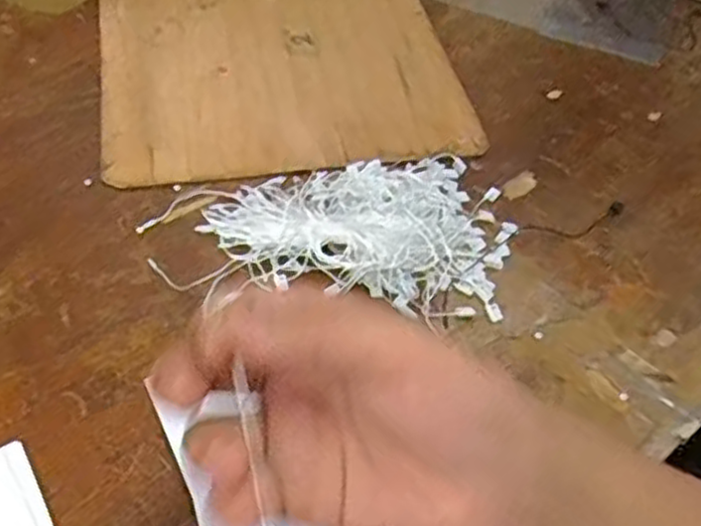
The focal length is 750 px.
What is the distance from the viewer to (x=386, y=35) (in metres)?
0.568

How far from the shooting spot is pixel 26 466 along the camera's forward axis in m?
0.331

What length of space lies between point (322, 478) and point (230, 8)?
42.7 cm

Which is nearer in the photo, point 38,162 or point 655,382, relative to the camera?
point 655,382

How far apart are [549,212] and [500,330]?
0.322 feet

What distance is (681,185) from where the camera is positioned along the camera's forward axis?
0.487 m

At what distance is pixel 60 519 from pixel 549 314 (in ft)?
0.866

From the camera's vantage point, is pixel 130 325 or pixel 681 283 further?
pixel 681 283

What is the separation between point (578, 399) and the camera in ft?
1.265

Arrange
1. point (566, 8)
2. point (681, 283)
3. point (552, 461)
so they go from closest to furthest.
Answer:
point (552, 461)
point (681, 283)
point (566, 8)

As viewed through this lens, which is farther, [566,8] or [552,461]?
[566,8]

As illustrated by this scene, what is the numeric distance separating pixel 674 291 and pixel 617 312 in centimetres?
3.9

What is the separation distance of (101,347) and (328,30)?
304mm

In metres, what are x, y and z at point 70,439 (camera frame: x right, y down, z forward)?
(-0.130, 0.082, 0.345)

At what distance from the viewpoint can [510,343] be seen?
401 mm

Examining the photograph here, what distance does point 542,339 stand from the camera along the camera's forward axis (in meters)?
0.404

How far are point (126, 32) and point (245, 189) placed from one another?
0.597ft

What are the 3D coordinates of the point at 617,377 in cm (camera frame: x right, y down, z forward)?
(13.7, 5.9, 39.3)

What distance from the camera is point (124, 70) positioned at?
51.0 cm

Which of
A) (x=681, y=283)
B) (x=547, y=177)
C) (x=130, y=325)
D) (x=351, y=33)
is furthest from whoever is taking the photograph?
(x=351, y=33)

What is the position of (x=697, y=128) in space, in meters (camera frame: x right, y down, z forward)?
(0.240, -0.093, 0.527)

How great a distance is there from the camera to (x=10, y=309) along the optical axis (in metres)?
0.387

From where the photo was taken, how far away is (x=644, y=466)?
0.277 metres
